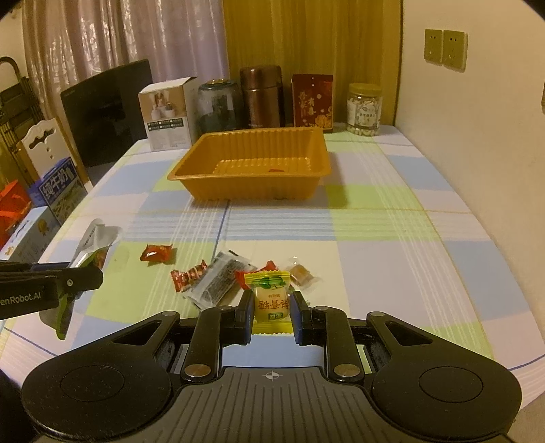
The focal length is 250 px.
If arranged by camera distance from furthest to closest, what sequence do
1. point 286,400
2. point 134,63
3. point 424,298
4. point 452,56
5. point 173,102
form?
point 134,63, point 173,102, point 452,56, point 424,298, point 286,400

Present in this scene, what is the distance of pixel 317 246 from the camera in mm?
353

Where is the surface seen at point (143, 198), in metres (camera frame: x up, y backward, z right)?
(0.077, -0.478, -0.267)

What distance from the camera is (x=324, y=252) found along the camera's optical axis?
343mm

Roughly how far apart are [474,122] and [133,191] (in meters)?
0.725

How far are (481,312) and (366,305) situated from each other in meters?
0.170

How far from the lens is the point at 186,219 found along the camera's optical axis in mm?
419

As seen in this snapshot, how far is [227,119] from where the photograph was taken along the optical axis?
0.620 meters

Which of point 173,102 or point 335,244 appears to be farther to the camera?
point 173,102

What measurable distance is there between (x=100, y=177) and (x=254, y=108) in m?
0.784

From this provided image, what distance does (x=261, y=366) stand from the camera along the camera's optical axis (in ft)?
0.765

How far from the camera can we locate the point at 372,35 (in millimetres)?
515

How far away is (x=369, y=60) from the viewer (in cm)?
57.2

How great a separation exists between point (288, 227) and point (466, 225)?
0.323 metres

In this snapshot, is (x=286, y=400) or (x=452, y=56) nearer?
(x=286, y=400)

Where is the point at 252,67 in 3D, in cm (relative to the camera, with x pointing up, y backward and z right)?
(45.3, -57.4, -5.4)

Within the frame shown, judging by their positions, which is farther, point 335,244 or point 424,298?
point 335,244

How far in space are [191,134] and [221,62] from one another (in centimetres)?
96.4

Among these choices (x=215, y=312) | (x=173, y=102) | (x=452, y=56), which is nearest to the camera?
(x=215, y=312)

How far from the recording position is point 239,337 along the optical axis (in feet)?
0.296

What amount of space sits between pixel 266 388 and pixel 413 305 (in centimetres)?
27.9

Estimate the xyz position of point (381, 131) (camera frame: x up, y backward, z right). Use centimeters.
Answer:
(31.5, -66.8, 32.7)

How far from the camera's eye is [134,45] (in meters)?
1.102
